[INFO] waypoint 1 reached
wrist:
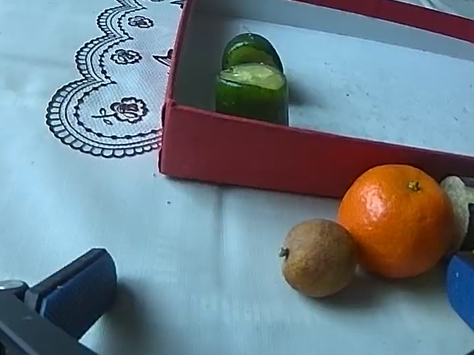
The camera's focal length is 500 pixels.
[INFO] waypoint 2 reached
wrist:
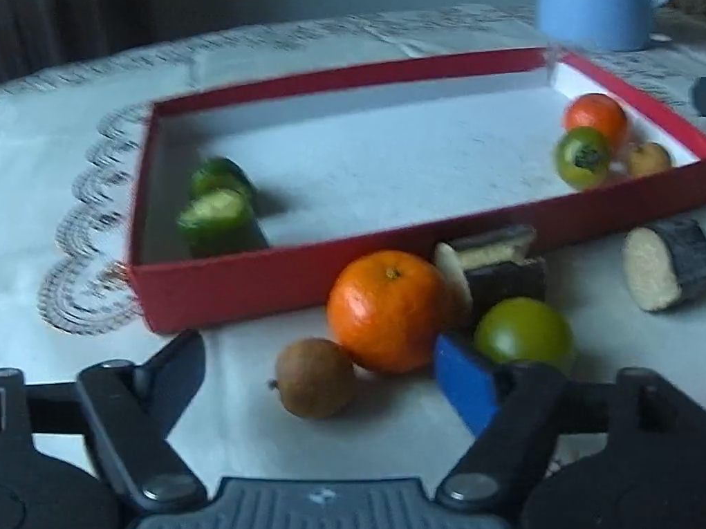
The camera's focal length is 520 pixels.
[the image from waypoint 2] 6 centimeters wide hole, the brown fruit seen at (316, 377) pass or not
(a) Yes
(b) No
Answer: a
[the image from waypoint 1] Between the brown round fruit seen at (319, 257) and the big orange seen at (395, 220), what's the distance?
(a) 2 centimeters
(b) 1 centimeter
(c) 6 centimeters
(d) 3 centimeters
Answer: d
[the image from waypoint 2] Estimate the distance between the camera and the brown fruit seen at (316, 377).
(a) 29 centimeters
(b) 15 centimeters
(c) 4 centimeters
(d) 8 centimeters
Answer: b
